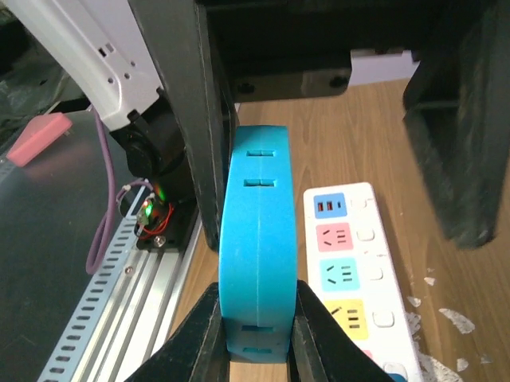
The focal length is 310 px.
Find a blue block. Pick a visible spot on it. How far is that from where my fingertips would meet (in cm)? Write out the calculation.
Where the fingertips would meet: pixel (257, 299), depth ≈ 9.6 cm
Blue block: pixel (257, 276), depth ≈ 6.7 cm
Forward = object depth − fingertip depth = 6.7 − 9.6 = -2.9 cm
Right of the fingertips ≈ 0.0 cm
Down from the fingertips ≈ -1.5 cm
Total distance = √(forward² + right² + down²) = √((-2.9)² + 0.0² + (-1.5)²) = 3.3 cm
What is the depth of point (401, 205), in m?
0.361
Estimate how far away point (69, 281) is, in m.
0.396
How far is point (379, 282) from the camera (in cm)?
27.4
